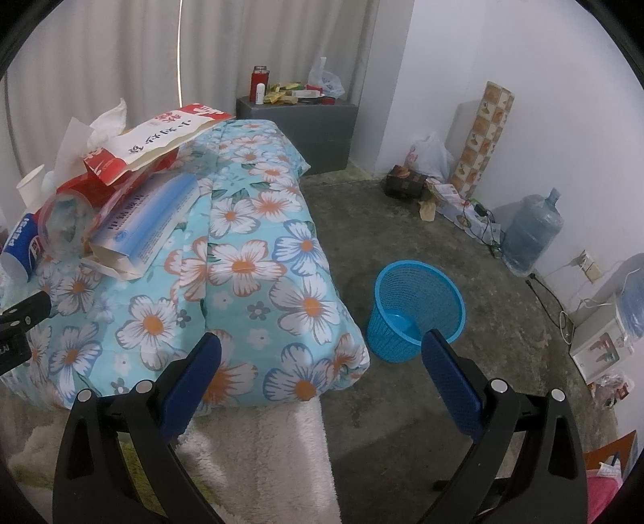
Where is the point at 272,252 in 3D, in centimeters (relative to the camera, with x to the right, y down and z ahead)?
(-4.5, -1.4, 23.8)

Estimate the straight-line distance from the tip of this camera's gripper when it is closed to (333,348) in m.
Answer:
0.076

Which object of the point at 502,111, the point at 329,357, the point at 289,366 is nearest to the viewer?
the point at 289,366

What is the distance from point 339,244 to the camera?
3.112 feet

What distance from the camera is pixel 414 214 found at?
1154 mm

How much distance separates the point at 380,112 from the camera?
110.0 cm

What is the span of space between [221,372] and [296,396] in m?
0.060

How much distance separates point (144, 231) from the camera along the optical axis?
0.614 ft

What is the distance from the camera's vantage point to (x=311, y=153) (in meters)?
1.160

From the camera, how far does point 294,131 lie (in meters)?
1.014

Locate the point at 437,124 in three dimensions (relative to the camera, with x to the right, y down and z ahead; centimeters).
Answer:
(71.4, -85.9, 119.6)

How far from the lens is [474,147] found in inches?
40.15

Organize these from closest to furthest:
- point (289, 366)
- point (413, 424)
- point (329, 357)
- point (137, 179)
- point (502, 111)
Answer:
point (289, 366) → point (329, 357) → point (137, 179) → point (413, 424) → point (502, 111)

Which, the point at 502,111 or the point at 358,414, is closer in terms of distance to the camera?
the point at 358,414

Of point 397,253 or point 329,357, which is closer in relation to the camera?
point 329,357

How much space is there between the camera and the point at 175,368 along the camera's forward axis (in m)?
0.073

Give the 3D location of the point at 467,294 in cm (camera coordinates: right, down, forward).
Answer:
(58.6, 10.9, 85.4)

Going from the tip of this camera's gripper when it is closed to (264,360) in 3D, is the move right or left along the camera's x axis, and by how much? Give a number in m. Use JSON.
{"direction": "left", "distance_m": 0.041}

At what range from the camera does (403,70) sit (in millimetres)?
869

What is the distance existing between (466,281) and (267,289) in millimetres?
952

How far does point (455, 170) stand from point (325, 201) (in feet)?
2.625

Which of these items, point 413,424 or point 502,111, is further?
point 502,111

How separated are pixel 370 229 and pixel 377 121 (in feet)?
2.096

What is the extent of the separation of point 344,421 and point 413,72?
146.1 cm

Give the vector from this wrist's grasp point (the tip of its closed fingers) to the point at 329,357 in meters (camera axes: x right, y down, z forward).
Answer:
(0.007, 0.038, 0.065)

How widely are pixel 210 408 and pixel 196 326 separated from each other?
0.214 feet

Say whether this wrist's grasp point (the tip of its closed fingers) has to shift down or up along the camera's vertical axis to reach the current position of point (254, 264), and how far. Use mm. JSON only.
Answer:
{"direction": "up", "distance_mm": 39}
